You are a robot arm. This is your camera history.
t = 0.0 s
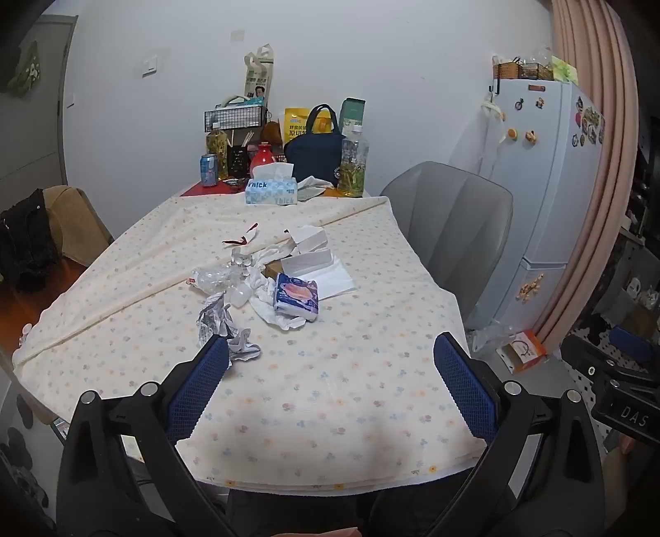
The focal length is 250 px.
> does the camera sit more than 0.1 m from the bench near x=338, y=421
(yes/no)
Yes.
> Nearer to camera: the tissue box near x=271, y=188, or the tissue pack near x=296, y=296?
The tissue pack.
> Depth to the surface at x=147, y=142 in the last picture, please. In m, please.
About 0.947 m.
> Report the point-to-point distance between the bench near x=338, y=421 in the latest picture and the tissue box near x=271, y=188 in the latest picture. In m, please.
About 0.561 m.
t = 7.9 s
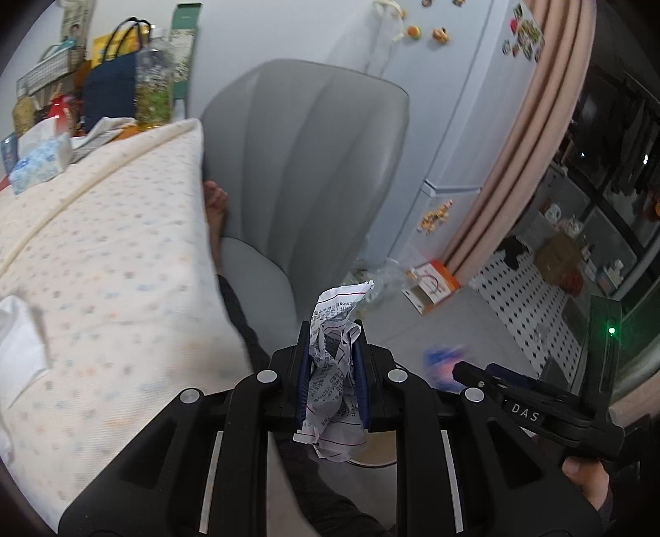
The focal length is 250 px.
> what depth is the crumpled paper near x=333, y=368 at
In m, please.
About 0.094 m.
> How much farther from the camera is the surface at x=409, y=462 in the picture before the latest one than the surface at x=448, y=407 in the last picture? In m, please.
0.104 m.
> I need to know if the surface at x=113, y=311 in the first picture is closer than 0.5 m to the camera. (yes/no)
Yes.
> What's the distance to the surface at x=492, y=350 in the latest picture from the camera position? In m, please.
About 1.086 m.
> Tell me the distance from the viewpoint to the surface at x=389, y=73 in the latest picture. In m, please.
About 0.727 m.
